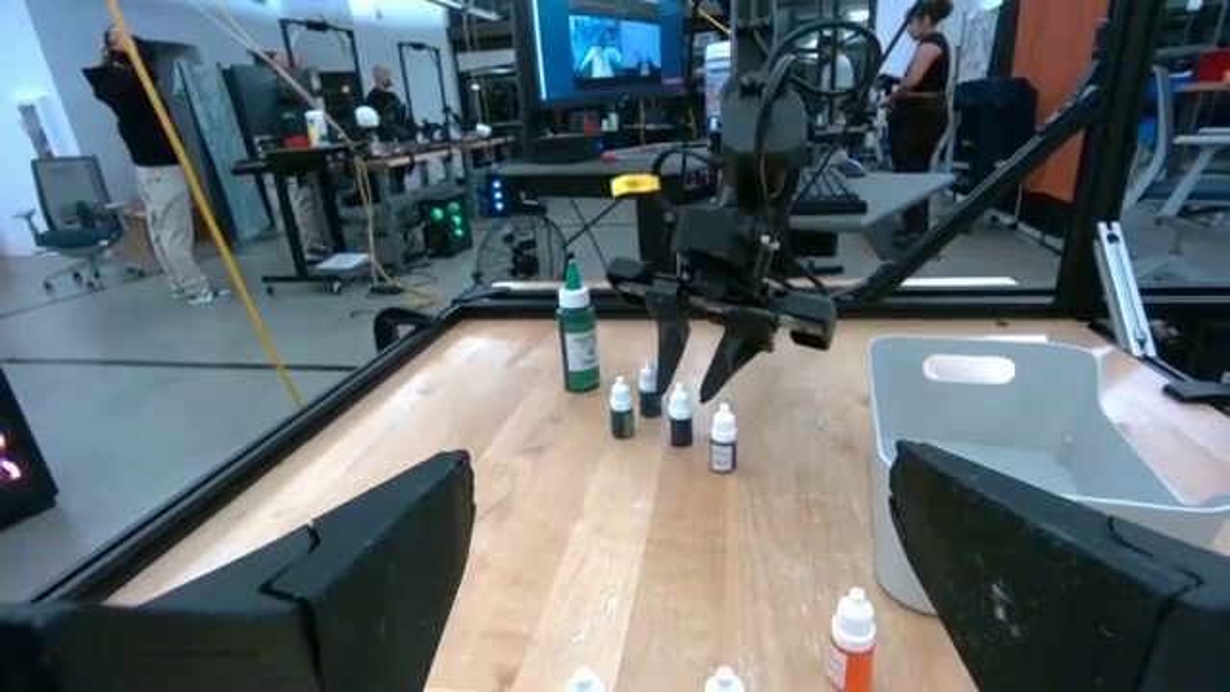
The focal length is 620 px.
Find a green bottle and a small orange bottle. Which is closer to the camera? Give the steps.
Green bottle: at (579, 325), depth: about 55.6 cm
Small orange bottle: at (852, 635), depth: about 26.0 cm
Comparison: 26.0 < 55.6
Answer: small orange bottle
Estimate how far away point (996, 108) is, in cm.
391.7
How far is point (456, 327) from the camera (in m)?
0.786
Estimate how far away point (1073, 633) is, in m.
0.068
